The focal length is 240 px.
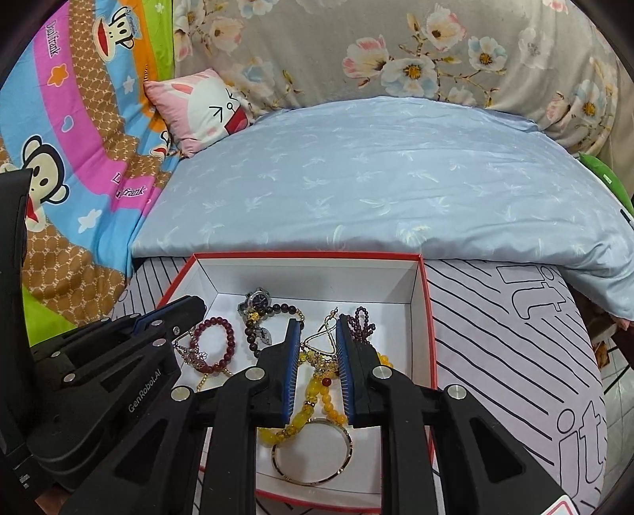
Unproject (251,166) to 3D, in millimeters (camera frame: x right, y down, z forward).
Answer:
(-138, -205, 465)

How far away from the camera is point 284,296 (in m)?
0.254

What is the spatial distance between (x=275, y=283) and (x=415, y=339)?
0.467 ft

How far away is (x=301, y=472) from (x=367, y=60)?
3.443ft

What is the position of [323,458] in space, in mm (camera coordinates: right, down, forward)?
(4, 141, 139)

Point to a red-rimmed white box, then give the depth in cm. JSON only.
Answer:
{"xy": [424, 317], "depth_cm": 15.8}

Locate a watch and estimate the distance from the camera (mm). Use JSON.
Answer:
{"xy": [258, 303], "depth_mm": 241}

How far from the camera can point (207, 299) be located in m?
0.262

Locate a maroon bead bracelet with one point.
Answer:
(212, 343)

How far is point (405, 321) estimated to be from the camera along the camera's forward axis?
0.710 feet

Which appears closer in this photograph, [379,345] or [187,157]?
[379,345]

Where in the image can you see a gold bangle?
(313, 454)

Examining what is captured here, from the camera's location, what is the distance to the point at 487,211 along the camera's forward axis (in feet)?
0.863

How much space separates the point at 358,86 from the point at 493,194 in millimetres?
744

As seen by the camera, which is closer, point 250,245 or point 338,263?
point 338,263

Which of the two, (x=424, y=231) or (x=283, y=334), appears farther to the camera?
(x=424, y=231)

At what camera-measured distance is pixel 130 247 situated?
1.129 ft

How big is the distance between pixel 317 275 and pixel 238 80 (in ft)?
3.243

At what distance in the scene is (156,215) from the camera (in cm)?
39.9

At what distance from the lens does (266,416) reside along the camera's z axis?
6.2 centimetres

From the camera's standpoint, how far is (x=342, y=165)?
40.1 cm
